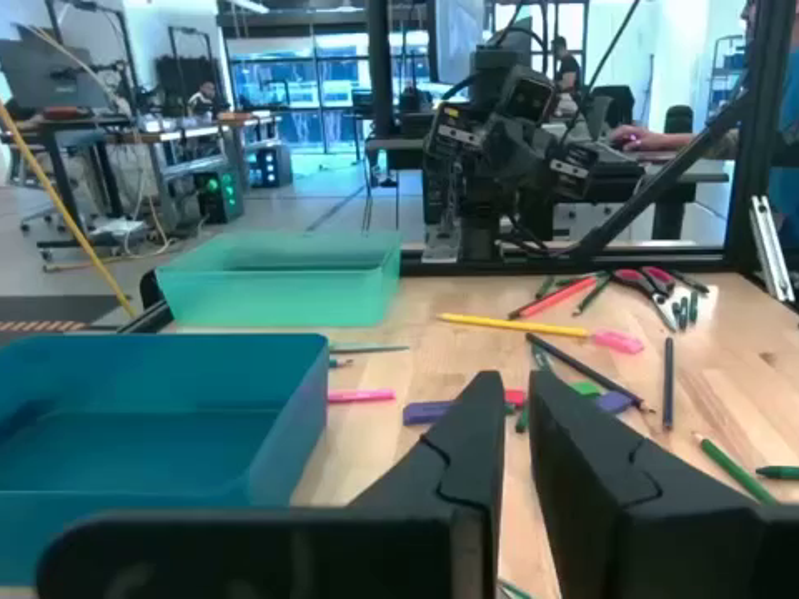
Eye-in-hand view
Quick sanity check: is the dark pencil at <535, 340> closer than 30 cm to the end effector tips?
No

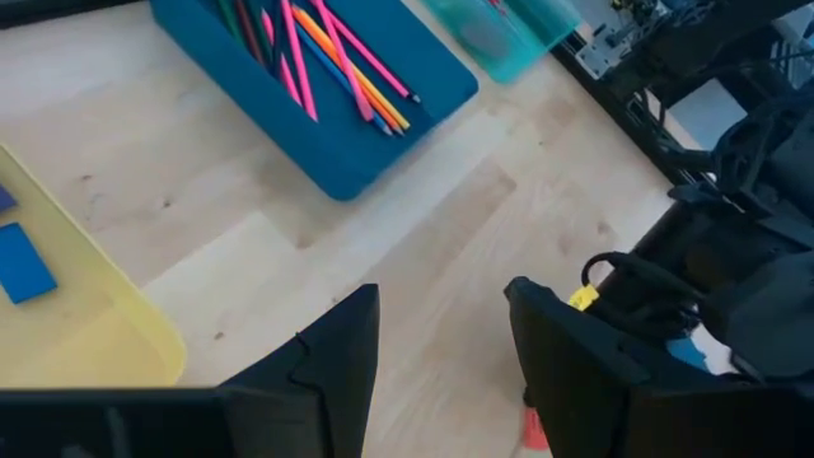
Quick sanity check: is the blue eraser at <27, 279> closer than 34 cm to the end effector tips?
Yes

